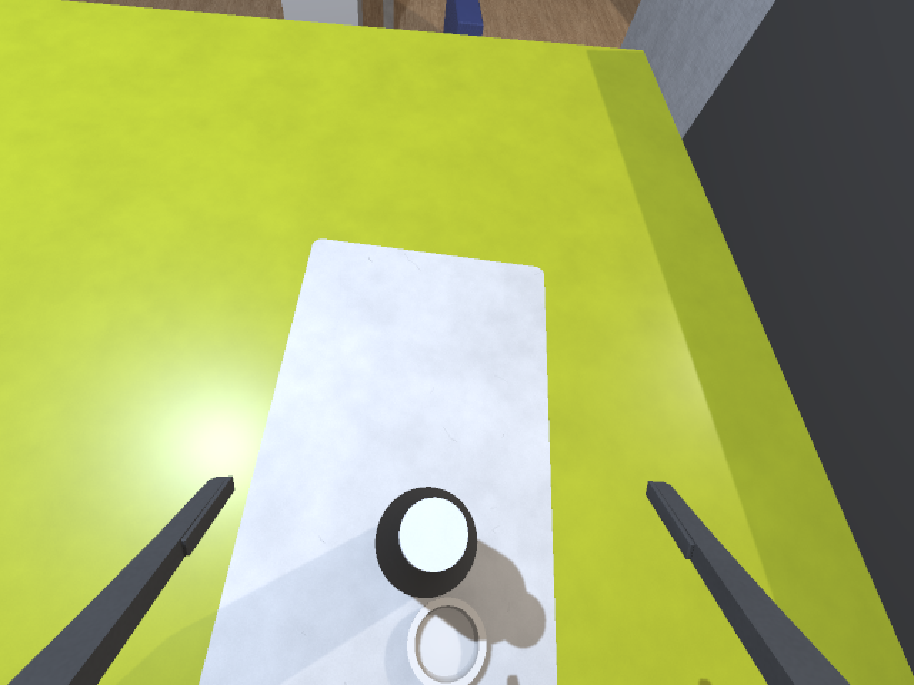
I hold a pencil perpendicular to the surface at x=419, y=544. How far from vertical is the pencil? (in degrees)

0

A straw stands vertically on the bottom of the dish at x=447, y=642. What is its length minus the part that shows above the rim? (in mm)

9

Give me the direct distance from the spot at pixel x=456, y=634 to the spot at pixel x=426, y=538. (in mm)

151

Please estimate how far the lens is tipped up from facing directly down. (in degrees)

28

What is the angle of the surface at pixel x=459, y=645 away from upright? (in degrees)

90

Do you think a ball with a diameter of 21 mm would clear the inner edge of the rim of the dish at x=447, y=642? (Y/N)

Y

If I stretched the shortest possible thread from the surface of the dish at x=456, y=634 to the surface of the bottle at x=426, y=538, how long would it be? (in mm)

7

